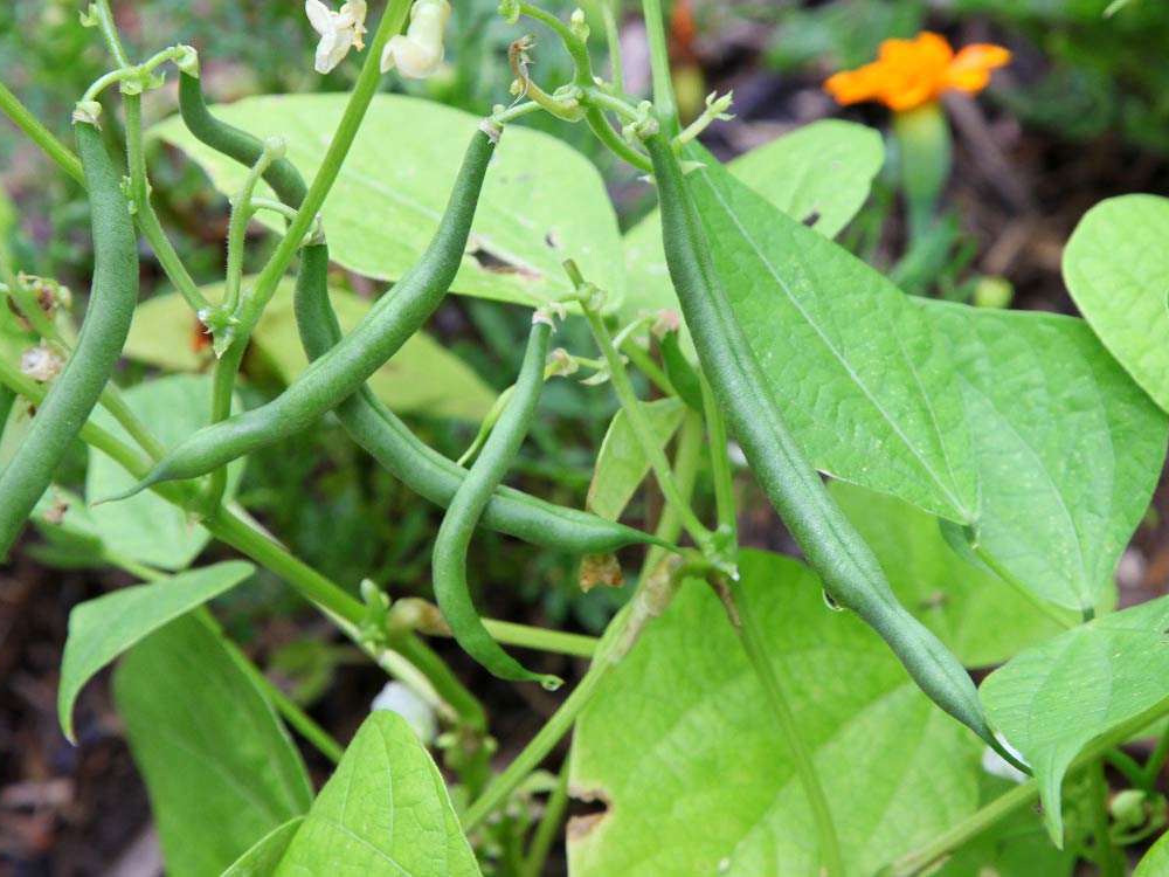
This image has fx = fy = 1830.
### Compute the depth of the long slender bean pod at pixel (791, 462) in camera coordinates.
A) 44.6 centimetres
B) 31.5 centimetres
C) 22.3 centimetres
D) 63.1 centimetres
B) 31.5 centimetres

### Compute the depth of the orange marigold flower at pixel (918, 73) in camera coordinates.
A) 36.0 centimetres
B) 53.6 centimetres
B) 53.6 centimetres

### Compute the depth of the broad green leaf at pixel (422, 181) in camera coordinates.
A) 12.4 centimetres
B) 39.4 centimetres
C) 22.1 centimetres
B) 39.4 centimetres

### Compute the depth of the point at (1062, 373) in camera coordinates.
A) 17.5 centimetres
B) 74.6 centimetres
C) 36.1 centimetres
C) 36.1 centimetres

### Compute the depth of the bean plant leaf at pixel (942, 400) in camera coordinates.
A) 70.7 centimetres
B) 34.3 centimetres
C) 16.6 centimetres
B) 34.3 centimetres

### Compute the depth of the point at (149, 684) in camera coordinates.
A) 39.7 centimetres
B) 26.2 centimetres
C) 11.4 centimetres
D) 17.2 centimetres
A) 39.7 centimetres

